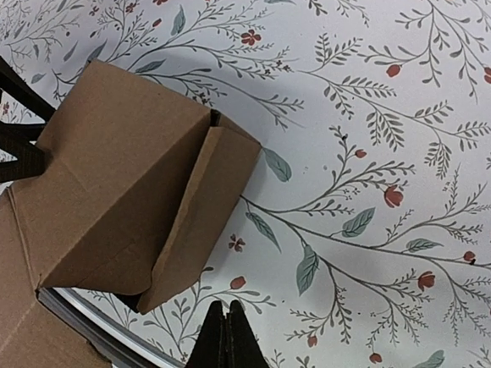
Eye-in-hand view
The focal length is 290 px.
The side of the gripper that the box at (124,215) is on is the left.
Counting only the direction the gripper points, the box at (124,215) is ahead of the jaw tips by 2.7 cm.
